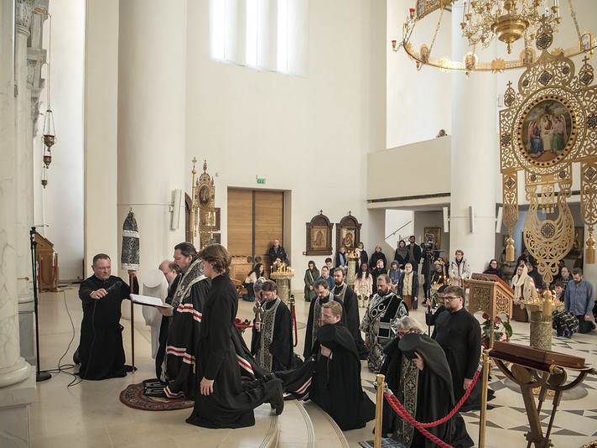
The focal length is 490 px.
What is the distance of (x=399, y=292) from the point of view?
44.7 ft

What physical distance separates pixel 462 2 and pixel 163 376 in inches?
517

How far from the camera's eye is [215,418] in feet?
14.3

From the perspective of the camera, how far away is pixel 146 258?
1054 cm

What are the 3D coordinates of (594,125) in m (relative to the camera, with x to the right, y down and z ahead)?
(2.88, -0.96, 4.70)

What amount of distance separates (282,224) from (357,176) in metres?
3.44

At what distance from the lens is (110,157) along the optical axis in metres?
14.7

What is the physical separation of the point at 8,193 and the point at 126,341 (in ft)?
17.6

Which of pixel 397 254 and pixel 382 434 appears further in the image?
pixel 397 254

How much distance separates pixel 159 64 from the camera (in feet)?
35.4

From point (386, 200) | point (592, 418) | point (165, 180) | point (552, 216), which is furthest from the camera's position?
point (386, 200)

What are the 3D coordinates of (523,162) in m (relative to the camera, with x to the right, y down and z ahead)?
(2.51, -0.69, 5.42)

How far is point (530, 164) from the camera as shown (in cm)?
533

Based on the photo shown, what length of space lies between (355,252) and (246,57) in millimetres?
7641

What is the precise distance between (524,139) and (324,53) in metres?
13.5

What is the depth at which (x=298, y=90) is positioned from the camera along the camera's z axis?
17.1 meters

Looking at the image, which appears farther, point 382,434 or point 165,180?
point 165,180

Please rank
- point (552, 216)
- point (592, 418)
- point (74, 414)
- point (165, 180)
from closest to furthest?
point (74, 414) → point (592, 418) → point (165, 180) → point (552, 216)

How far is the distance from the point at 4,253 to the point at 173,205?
7.08 metres

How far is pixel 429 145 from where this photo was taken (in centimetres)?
1571

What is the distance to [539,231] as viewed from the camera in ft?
17.1

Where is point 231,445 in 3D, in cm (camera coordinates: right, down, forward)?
(-55, 183, 408)
